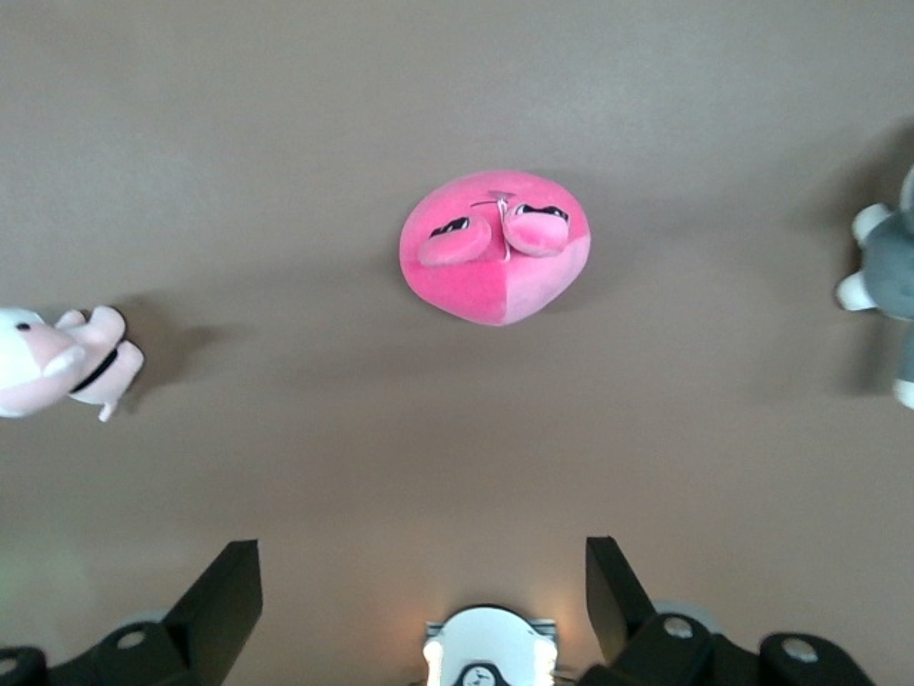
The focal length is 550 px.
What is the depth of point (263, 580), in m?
0.807
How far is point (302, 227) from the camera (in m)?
0.643
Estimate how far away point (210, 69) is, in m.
0.601
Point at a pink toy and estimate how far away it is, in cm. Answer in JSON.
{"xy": [494, 246], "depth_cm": 46.3}
